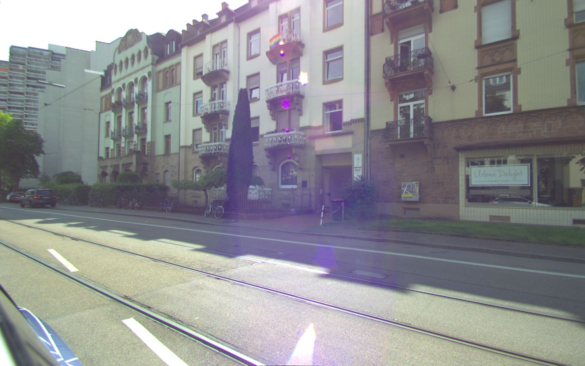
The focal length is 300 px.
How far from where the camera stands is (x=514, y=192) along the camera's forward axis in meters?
14.1

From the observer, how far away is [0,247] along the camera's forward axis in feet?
26.3

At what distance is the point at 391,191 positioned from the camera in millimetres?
17530

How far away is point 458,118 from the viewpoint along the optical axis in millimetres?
15565

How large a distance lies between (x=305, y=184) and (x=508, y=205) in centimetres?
1123

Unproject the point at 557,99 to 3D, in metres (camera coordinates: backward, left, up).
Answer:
(-13.26, -11.76, 3.50)

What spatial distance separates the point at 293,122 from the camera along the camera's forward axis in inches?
859

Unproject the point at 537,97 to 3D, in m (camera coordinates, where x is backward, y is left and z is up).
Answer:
(-13.70, -11.26, 3.71)

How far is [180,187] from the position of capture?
22.4 m

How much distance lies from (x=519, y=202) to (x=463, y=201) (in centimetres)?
227

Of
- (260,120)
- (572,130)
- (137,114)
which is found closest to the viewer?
(572,130)

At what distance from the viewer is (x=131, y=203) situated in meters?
23.6

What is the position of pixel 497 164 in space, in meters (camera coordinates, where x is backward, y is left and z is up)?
(-17.30, -11.90, 0.98)

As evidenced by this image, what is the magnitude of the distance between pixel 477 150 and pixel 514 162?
3.70 meters

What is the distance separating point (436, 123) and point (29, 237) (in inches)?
714

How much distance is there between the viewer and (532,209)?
13618mm

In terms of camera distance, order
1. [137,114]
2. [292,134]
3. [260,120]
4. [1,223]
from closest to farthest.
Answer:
1. [1,223]
2. [292,134]
3. [260,120]
4. [137,114]

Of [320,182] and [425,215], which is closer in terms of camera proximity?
[425,215]

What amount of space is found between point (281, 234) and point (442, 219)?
7151mm

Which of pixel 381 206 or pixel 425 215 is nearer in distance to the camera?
pixel 425 215

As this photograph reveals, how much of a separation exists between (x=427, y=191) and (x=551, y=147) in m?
5.41

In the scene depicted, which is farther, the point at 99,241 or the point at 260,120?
the point at 260,120

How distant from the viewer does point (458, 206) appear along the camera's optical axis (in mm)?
15398
